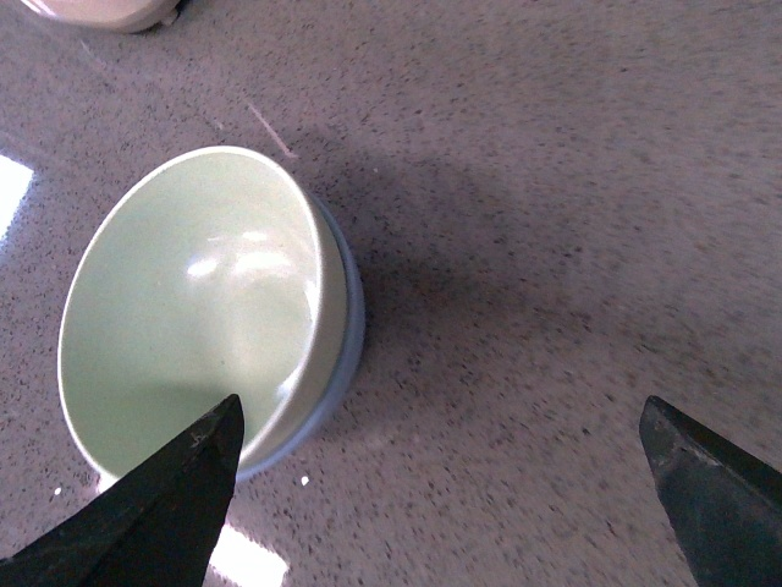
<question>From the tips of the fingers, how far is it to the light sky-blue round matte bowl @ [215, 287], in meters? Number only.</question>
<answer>0.187</answer>
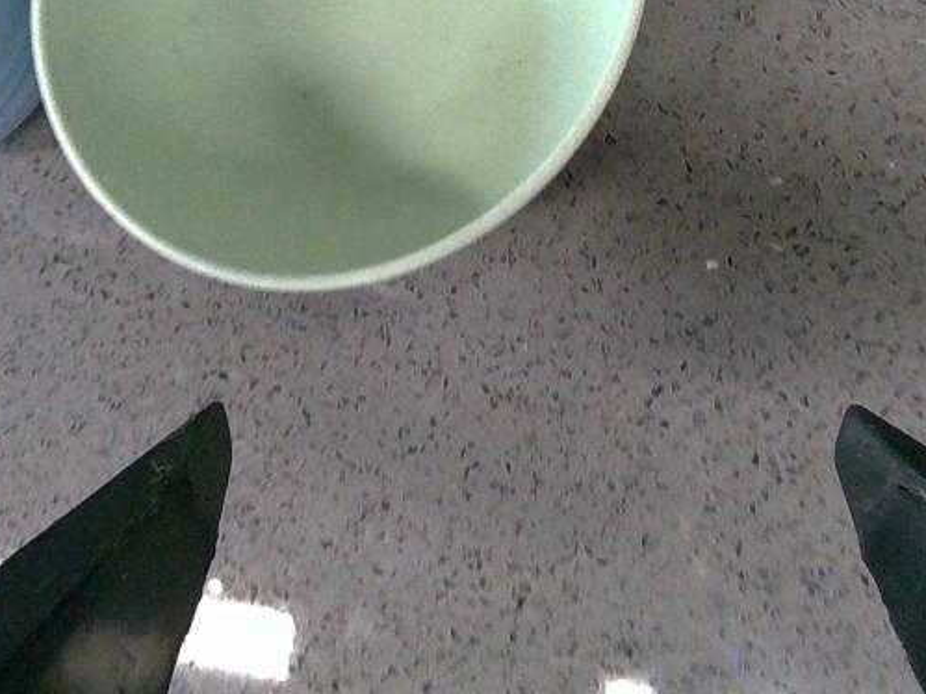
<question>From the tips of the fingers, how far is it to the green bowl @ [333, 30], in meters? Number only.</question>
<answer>0.146</answer>
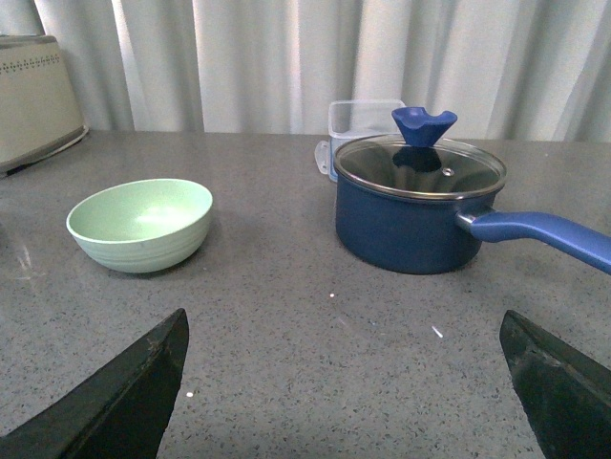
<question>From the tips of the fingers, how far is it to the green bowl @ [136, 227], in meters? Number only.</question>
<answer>0.383</answer>
